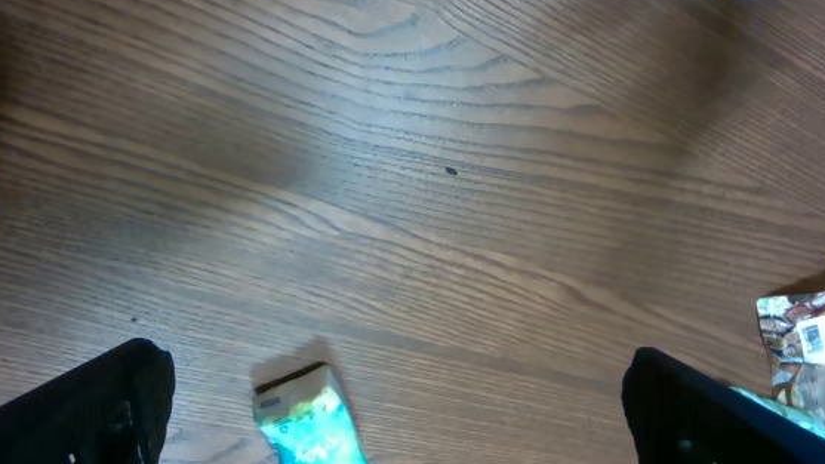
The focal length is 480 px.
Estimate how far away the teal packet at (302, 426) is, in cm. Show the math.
True span ≈ 4.9 cm
Edges: (267, 438), (348, 411)
Apparent span = √((348 - 267)² + (438 - 411)²) = 85 px
Distance from the camera = focal length · true span / apparent span = 480 · 4.9 / 85 = 27.7 cm
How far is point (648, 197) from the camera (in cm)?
35.4
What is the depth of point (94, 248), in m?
0.254
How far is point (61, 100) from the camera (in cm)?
23.4
